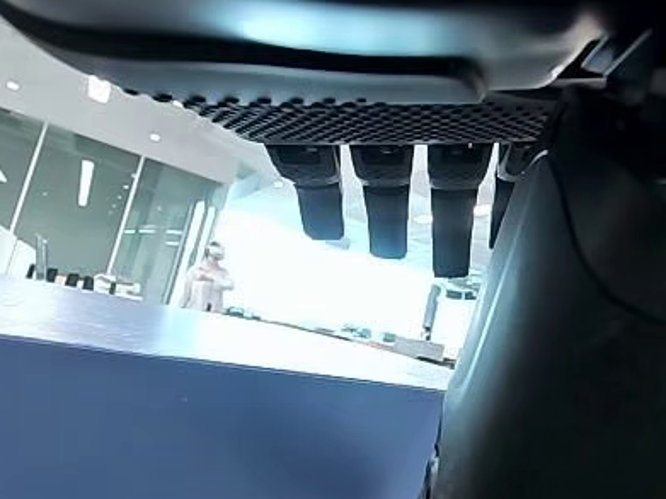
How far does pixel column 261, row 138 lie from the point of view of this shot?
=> 0.099 m
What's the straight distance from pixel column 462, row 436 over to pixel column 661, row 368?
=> 0.029 m
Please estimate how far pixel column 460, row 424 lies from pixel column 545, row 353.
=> 0.019 m
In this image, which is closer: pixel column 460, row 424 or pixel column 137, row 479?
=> pixel column 460, row 424
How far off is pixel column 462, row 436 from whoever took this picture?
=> 0.072 m
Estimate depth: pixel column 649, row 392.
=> 0.056 m
